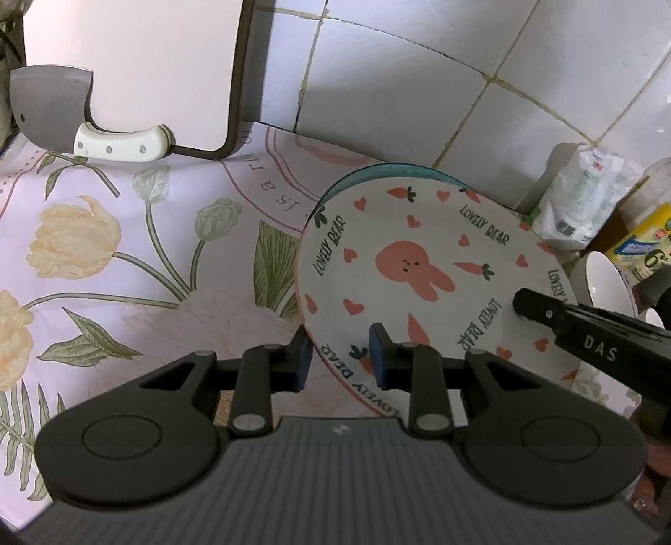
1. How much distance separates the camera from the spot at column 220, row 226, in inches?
Somewhere near 8.7in.
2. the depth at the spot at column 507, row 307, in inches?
Its depth is about 7.4in.
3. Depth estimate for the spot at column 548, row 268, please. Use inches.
Close to 7.5in.
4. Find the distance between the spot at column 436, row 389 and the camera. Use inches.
2.8in, roughly.
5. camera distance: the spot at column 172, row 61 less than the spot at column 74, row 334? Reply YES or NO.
NO
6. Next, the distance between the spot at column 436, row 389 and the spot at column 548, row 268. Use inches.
The distance is about 7.0in.
